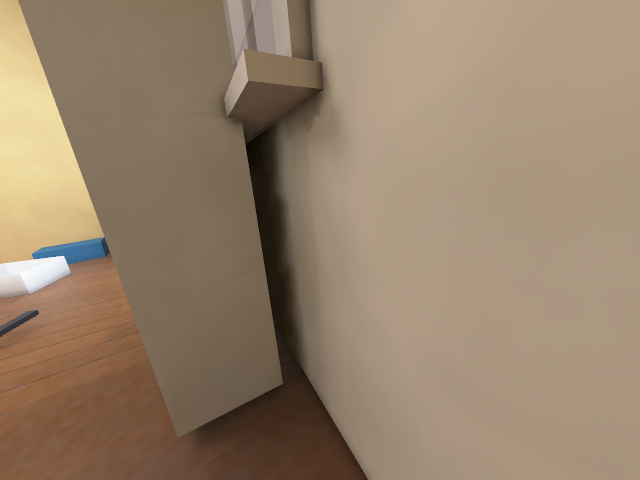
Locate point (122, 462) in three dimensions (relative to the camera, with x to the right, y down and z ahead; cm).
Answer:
(-56.4, 63.6, 64.1)

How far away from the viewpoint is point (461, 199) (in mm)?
230

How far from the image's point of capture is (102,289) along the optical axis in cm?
175.5

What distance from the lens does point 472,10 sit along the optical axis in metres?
0.190

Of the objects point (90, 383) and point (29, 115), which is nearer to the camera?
point (90, 383)

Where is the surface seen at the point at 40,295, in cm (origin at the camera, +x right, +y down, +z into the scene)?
(-216.1, 42.9, 173.4)

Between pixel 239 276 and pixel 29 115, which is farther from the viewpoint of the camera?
pixel 29 115

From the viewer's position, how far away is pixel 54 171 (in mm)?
2534

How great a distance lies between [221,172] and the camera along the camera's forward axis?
552 mm

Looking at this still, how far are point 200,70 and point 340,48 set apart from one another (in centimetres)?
33.7

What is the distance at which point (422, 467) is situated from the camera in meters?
0.371

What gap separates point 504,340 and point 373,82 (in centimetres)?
33.6

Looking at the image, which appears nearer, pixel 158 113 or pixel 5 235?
pixel 158 113

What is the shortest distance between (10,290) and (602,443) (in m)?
3.037

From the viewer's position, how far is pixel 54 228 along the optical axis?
2632 millimetres

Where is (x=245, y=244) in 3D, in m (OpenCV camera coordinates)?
(-0.206, 0.012, 0.619)

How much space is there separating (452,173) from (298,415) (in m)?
0.836

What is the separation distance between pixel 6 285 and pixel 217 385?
233.3cm

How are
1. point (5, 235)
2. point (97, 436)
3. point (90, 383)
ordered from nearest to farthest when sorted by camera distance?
point (97, 436), point (90, 383), point (5, 235)

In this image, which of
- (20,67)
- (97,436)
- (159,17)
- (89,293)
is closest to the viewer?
(159,17)

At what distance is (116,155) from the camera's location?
0.453 meters

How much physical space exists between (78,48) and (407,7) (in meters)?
0.555

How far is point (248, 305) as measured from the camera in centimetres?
66.2
